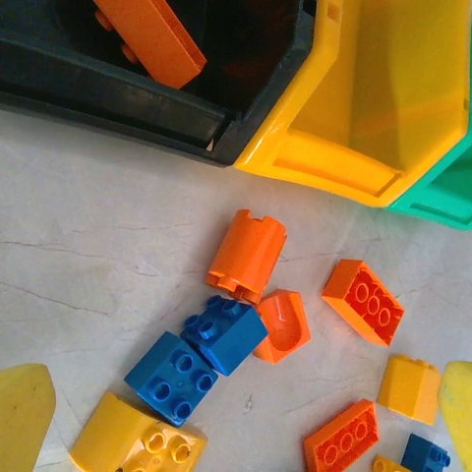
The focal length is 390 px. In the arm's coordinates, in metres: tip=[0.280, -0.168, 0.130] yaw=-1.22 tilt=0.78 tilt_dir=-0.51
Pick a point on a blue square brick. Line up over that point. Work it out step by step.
Blue square brick: at (423, 456)
Spot straight below the gripper: (101, 316)
Offset right in the image ≈ 0.257 m
Offset up in the image ≈ -0.145 m
Image right, in the arm's axes = (cos(yaw), sin(yaw)) = (cos(-1.22), sin(-1.22)) = (0.344, -0.939)
Image up, in the arm's axes = (-sin(yaw), cos(yaw)) = (0.939, 0.344)
Move = offset right * image right + offset up * image up = 0.257 * (0.344, -0.939) + (-0.145) * (0.939, 0.344) = (-0.048, -0.291) m
Goal = tip + move = (0.280, -0.168) + (-0.048, -0.291) = (0.232, -0.459) m
Distance to move = sqrt((-0.048)^2 + (-0.291)^2) = 0.295 m
Lined up before the move (within 0.02 m)? 0.295 >= 0.02, so no
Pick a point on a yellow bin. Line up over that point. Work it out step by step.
Yellow bin: at (371, 112)
Spot straight below the gripper: (101, 316)
Offset right in the image ≈ 0.169 m
Offset up in the image ≈ 0.122 m
Image right, in the arm's axes = (cos(yaw), sin(yaw)) = (cos(-1.22), sin(-1.22)) = (0.344, -0.939)
Image up, in the arm's axes = (-sin(yaw), cos(yaw)) = (0.939, 0.344)
Move = offset right * image right + offset up * image up = 0.169 * (0.344, -0.939) + 0.122 * (0.939, 0.344) = (0.173, -0.117) m
Goal = tip + move = (0.280, -0.168) + (0.173, -0.117) = (0.453, -0.285) m
Distance to move = sqrt(0.173^2 + (-0.117)^2) = 0.209 m
Lined up before the move (within 0.02 m)? 0.209 >= 0.02, so no
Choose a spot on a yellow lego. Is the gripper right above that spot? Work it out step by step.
Yellow lego: at (410, 383)
Spot straight below the gripper: (101, 316)
Offset right in the image ≈ 0.226 m
Offset up in the image ≈ -0.075 m
Image right, in the arm's axes = (cos(yaw), sin(yaw)) = (cos(-1.22), sin(-1.22)) = (0.344, -0.939)
Image up, in the arm's axes = (-sin(yaw), cos(yaw)) = (0.939, 0.344)
Move = offset right * image right + offset up * image up = 0.226 * (0.344, -0.939) + (-0.075) * (0.939, 0.344) = (0.007, -0.238) m
Goal = tip + move = (0.280, -0.168) + (0.007, -0.238) = (0.287, -0.406) m
Distance to move = sqrt(0.007^2 + (-0.238)^2) = 0.238 m
Lined up (within 0.02 m)? 0.238 >= 0.02, so no
